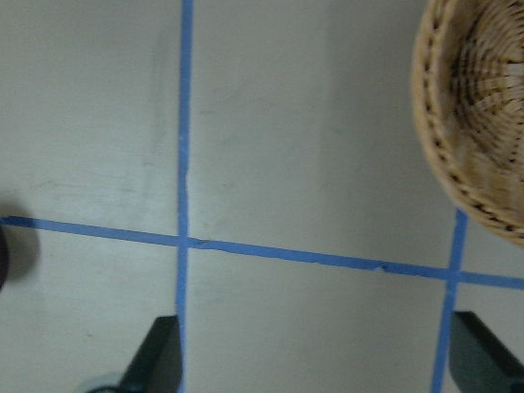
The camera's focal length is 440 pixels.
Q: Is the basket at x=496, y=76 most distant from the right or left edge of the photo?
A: left
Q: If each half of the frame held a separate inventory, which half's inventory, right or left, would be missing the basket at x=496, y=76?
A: left
